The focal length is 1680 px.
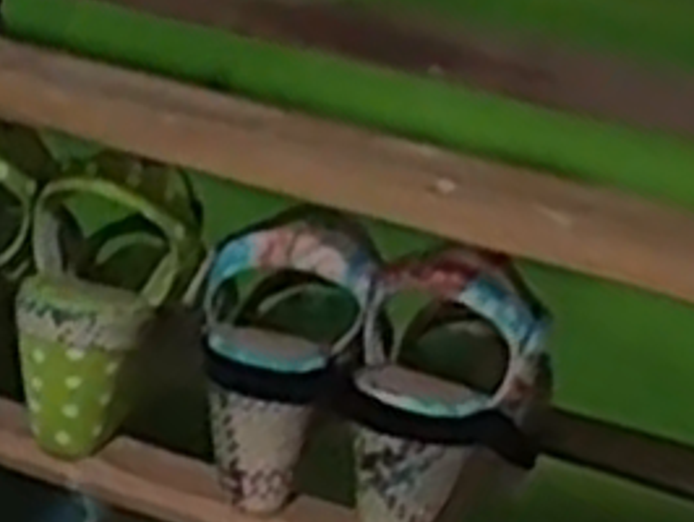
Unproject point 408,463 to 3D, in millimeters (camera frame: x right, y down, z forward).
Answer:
(28, 91, 758)

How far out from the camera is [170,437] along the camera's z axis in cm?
86.9

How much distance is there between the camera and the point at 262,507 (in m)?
0.80

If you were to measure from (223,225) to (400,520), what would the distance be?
7.80 inches

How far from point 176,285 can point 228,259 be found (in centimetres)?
5.0

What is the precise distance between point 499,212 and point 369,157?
0.222 ft

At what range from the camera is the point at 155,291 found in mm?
830

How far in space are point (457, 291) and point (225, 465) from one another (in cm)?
13.9

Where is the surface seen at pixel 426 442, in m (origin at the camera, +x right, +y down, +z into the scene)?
(0.035, 0.081, 0.752)

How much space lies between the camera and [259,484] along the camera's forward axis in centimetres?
79.7

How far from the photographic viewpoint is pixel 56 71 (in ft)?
2.50

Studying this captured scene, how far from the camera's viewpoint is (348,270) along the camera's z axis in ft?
2.55

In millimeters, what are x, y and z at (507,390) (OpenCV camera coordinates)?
(74, 60, 788)

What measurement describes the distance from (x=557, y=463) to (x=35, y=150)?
0.35 metres

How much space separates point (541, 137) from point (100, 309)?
0.950ft

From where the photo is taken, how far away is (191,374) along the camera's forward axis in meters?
0.84

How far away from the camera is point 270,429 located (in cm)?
77.1

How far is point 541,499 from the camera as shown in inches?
43.94
